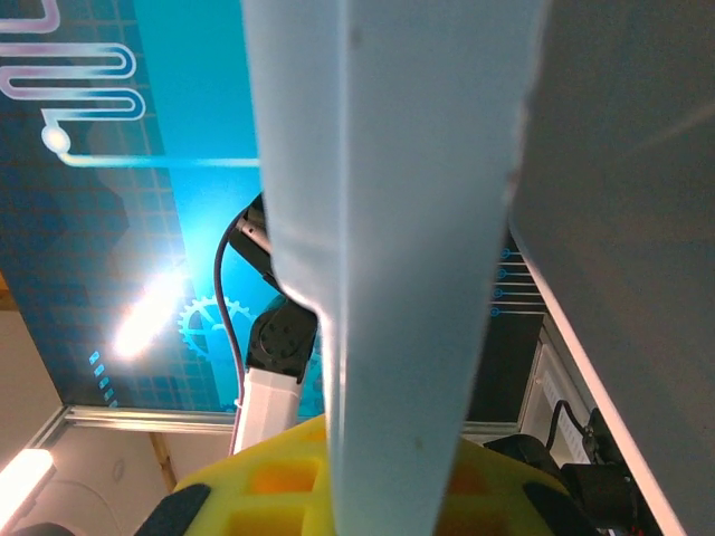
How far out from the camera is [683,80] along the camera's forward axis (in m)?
0.302

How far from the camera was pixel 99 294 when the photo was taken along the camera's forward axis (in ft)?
2.439

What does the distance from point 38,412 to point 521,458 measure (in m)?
2.363

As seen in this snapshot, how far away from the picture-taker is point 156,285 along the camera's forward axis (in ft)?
2.391

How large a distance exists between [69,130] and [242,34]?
28.8 cm

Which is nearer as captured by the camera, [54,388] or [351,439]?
[351,439]

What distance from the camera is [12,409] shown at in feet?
6.709

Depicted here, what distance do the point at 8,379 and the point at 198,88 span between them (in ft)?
6.861

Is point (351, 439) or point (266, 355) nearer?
point (351, 439)

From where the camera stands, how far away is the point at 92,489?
247.1 cm

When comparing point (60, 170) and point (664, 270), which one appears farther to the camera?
point (60, 170)

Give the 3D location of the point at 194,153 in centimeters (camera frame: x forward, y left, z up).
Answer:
(62.0, 23.4, 16.9)

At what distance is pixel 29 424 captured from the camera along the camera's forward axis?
6.839 ft

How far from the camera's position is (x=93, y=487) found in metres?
2.481

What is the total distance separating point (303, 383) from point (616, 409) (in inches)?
11.54

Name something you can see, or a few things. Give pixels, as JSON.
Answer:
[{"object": "lid", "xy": [390, 222]}]

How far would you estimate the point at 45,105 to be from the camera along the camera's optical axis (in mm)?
598

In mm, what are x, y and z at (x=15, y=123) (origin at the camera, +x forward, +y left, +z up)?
(611, 486, 211)
